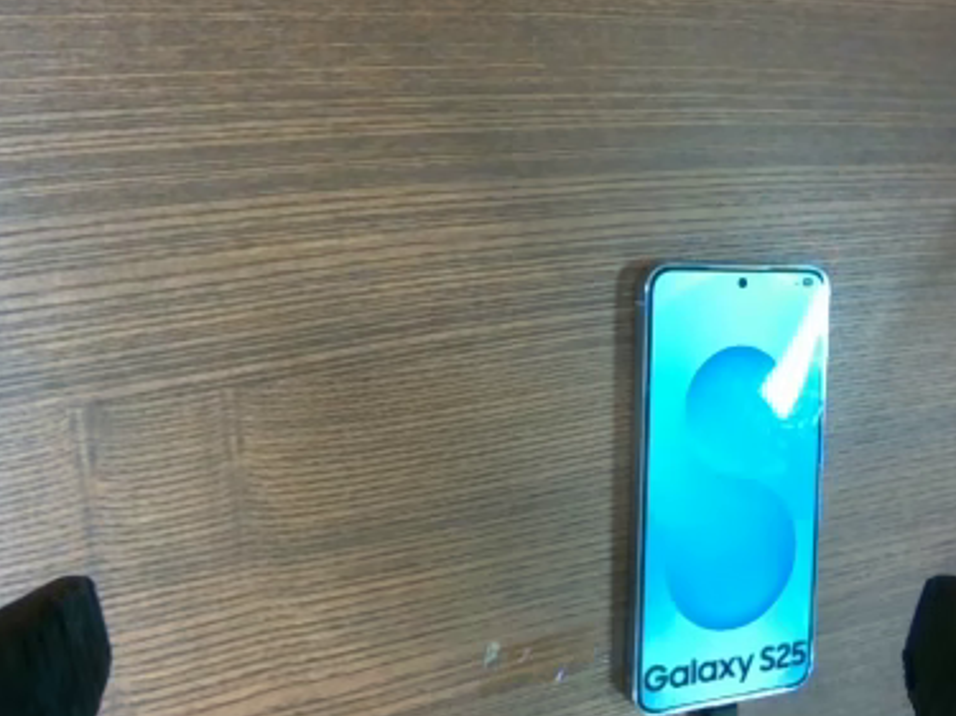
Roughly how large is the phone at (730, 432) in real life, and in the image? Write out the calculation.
True span ≈ 14.4 cm
Opposite edges: (722, 701), (736, 266)
Span in the image = √((736 − 722)² + (701 − 266)²) = 435 px
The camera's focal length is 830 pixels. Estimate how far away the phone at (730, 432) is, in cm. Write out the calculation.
Depth = focal length × true span / span in the image = 830 × 14.4 / 435 = 27.5 cm
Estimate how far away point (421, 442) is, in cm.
24.0
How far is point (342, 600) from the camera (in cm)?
23.5
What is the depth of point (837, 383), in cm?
29.4
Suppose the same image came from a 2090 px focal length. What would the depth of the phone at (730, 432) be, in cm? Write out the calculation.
Depth = focal length × true span / span in the image = 2090 × 14.4 / 435 = 69.2 cm
